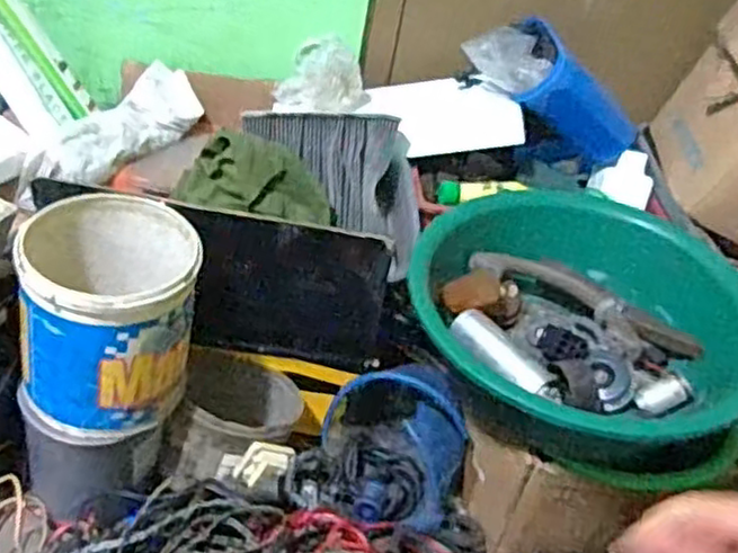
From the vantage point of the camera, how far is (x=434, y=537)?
3.124 ft

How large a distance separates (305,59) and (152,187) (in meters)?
0.286

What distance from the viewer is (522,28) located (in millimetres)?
1023

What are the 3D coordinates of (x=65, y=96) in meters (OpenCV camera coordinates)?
(-0.428, -0.254, 1.014)

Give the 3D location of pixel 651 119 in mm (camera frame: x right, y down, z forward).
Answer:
(421, -241, 1187)

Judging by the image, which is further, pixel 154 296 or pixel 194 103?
pixel 194 103

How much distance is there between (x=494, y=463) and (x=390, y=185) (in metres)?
0.367

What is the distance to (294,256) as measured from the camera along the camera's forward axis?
2.914 ft

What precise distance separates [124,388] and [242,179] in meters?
0.291

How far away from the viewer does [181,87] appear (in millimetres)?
1070

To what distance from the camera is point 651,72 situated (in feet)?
3.841

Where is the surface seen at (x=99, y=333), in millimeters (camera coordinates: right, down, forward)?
(-258, 54, 709)

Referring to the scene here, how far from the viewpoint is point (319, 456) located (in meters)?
0.944

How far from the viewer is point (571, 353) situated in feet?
2.909

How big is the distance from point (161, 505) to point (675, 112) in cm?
85.6

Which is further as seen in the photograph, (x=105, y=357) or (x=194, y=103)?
(x=194, y=103)

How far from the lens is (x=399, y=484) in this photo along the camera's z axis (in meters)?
0.988

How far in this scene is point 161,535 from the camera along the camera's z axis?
791 mm

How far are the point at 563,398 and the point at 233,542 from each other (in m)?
0.374

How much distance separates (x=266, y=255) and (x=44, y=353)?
10.71 inches
